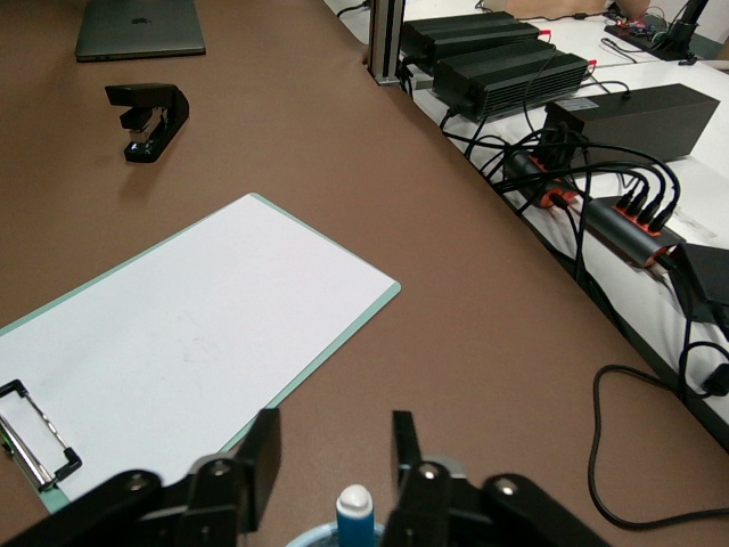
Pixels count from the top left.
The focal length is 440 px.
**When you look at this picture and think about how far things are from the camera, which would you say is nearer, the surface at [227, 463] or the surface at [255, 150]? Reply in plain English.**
Looks like the surface at [227, 463].

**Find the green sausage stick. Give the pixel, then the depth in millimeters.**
I can't spot any green sausage stick.

